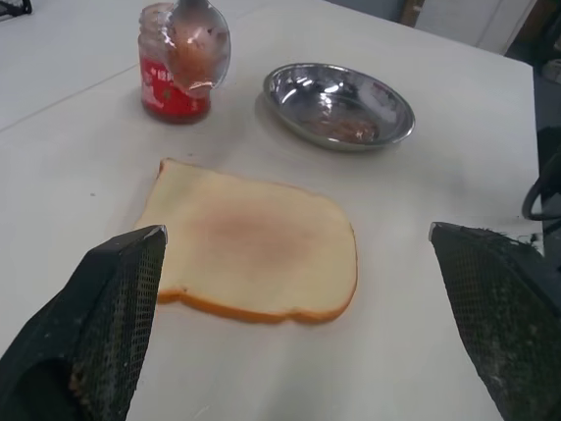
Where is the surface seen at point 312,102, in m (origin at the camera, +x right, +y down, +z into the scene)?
(0.030, -0.103, 0.368)

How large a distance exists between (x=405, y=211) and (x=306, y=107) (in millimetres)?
140

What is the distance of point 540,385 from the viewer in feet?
0.214

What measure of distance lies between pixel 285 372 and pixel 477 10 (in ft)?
3.204

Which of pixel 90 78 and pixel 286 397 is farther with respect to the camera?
pixel 90 78

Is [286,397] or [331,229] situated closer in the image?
[286,397]

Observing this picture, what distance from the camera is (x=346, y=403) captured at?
0.595 ft

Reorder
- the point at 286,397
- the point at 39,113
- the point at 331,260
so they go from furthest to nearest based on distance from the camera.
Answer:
the point at 39,113 → the point at 331,260 → the point at 286,397

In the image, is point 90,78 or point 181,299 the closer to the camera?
point 181,299

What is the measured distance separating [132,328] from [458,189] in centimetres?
29.8

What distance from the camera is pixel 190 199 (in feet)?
0.793

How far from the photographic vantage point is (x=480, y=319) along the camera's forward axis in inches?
3.21

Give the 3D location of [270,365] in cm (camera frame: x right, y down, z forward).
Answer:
(-0.5, 7.5, 18.7)

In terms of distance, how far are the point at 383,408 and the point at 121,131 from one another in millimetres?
254

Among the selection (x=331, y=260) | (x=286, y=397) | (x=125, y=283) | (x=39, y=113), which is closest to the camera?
(x=125, y=283)

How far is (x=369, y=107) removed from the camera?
1.222 ft

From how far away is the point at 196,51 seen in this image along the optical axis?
26.8 cm

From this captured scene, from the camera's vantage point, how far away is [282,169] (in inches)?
11.63

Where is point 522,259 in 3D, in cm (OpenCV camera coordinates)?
(4.5, 0.9, 7.3)

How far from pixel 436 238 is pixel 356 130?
0.845ft

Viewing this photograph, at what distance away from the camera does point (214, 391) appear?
17.3cm

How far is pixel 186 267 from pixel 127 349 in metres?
0.136

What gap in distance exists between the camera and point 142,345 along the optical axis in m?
0.082
